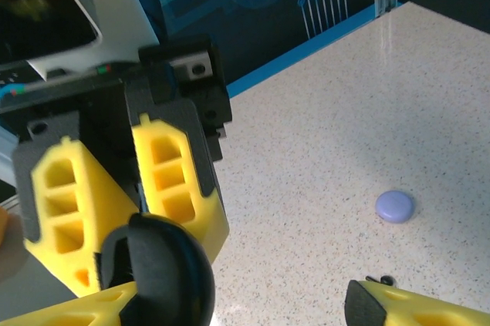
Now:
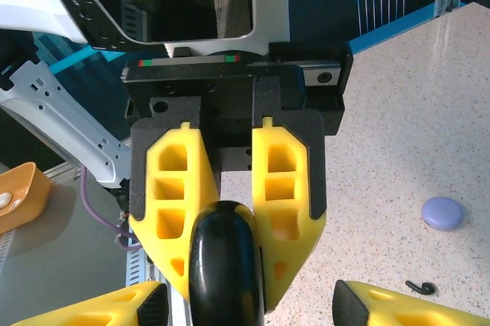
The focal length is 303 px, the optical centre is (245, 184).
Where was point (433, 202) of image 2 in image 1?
[385, 196]
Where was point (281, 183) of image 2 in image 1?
moved
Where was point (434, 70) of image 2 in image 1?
[379, 68]
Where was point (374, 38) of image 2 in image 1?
[322, 41]
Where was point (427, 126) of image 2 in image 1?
[375, 122]
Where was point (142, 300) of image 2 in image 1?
on the gripper
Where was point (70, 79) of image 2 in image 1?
hidden
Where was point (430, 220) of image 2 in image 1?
[383, 214]
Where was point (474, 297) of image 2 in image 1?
[428, 285]
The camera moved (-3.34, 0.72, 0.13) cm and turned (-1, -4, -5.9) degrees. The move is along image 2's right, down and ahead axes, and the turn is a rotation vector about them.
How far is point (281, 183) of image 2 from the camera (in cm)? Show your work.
Match in image 1: it moved, so can't triangulate
Depth by eye ≈ 10.7 cm
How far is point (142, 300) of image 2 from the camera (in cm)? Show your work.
Match in image 1: it moves with the camera, so can't triangulate
Depth by eye ≈ 7.6 cm
